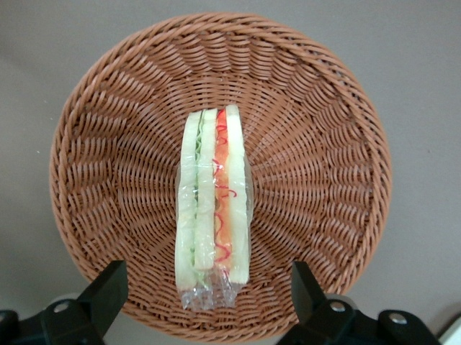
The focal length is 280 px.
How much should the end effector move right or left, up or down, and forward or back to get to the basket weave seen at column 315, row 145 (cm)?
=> 9.4 to the right, 6.3 up, 11.8 forward
